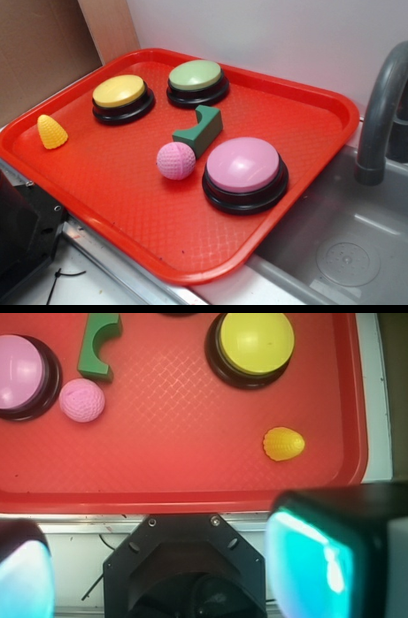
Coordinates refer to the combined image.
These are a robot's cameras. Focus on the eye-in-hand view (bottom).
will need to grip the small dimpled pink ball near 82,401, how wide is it 41 millimetres
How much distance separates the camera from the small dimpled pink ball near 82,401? 258 millimetres
